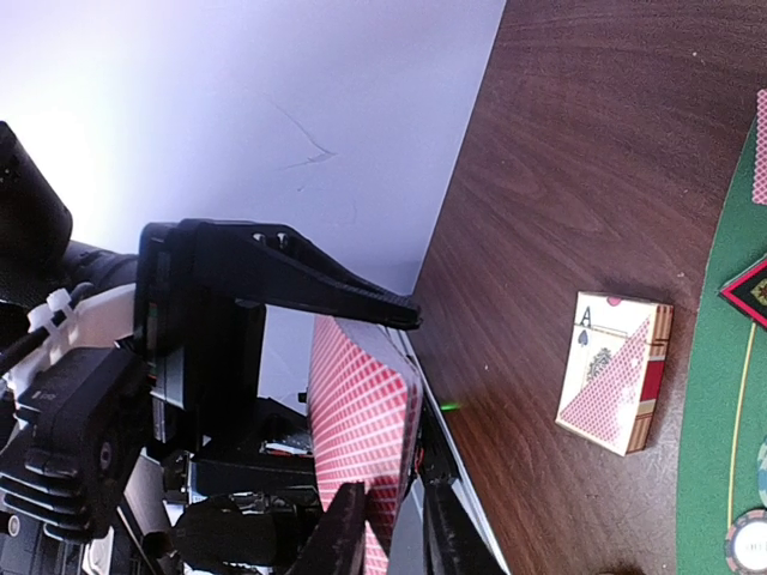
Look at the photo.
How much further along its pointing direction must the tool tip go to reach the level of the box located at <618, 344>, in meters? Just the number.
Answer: 0.119
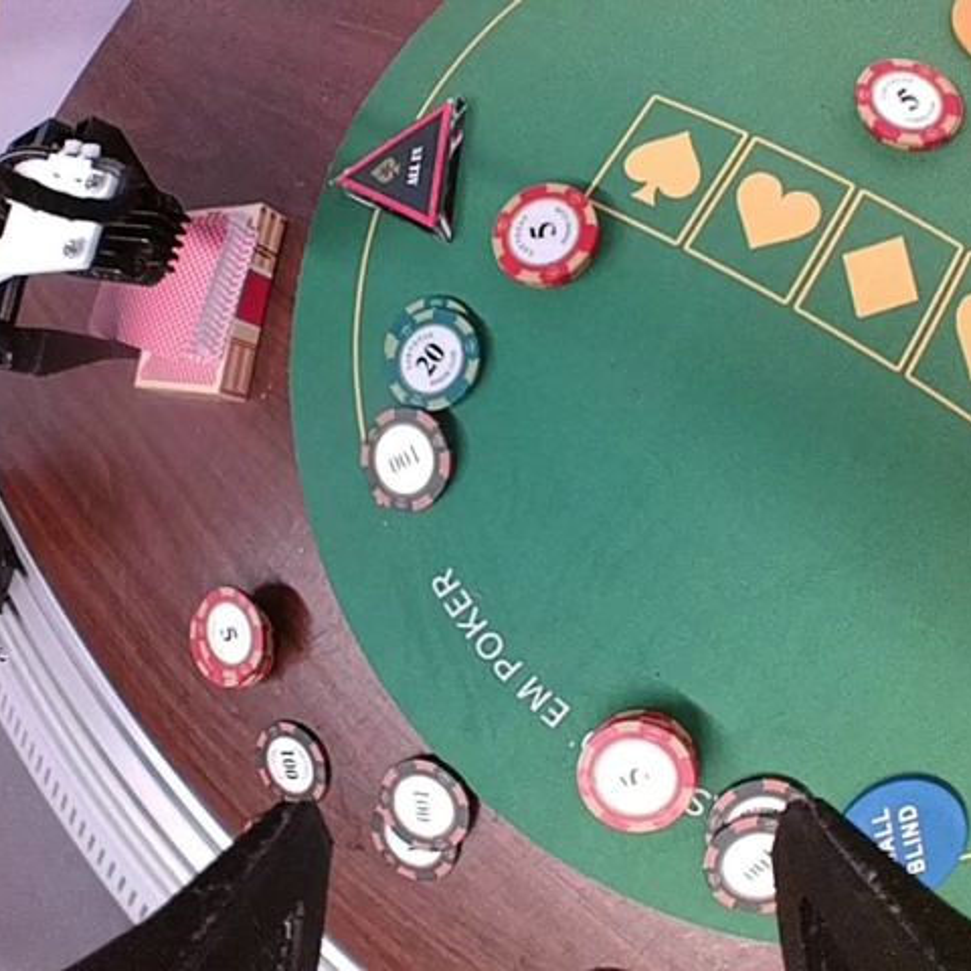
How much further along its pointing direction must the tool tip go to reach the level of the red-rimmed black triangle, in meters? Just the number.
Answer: 0.229
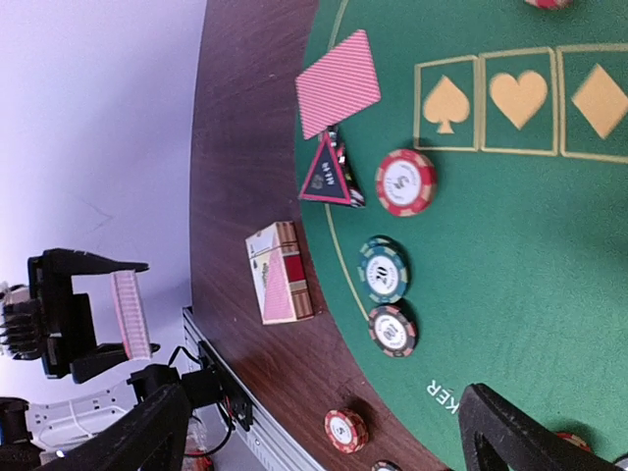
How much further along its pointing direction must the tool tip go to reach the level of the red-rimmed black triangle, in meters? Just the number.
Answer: 0.183
